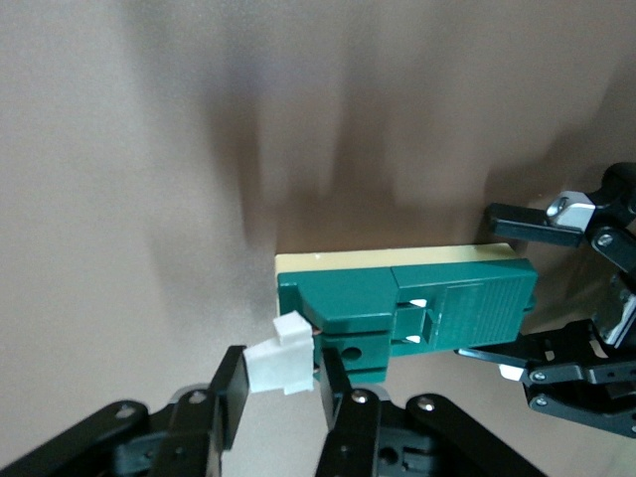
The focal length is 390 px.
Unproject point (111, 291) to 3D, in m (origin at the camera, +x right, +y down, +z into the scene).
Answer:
(-0.100, 0.025, 0.182)

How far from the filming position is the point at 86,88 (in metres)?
0.140

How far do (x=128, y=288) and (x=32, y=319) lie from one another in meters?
0.051

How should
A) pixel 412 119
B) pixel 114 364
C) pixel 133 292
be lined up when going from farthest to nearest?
pixel 114 364 > pixel 133 292 > pixel 412 119

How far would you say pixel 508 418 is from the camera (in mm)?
271

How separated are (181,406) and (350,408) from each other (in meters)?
0.049

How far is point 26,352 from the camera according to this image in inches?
7.64

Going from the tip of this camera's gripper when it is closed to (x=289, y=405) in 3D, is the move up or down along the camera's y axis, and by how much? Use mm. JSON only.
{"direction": "down", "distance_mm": 43}

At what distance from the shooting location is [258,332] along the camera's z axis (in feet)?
0.673

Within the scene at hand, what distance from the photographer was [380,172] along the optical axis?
16.9 centimetres

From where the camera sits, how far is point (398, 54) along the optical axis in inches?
5.75

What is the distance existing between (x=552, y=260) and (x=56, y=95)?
0.787 feet

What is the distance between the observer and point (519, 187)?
181mm

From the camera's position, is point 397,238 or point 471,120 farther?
point 397,238

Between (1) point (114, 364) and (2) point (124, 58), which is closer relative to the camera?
(2) point (124, 58)

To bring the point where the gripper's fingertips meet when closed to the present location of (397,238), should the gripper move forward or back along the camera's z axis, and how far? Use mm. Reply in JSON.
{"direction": "forward", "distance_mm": 23}

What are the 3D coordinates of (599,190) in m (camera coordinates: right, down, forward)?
(0.120, -0.021, 0.163)

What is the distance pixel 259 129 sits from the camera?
0.505 ft

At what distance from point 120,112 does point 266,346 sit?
0.106 m

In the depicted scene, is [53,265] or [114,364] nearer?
[53,265]

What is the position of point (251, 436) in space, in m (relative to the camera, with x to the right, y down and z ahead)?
(-0.044, 0.127, 0.247)

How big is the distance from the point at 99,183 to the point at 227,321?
8.9 cm

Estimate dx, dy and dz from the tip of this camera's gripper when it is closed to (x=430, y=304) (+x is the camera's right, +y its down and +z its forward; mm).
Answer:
(60, -31, 7)

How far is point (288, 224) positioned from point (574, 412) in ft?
0.588

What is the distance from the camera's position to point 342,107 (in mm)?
153

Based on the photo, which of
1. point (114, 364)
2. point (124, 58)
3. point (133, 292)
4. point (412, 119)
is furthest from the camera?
point (114, 364)

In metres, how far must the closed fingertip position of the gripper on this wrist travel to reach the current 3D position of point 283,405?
0.085
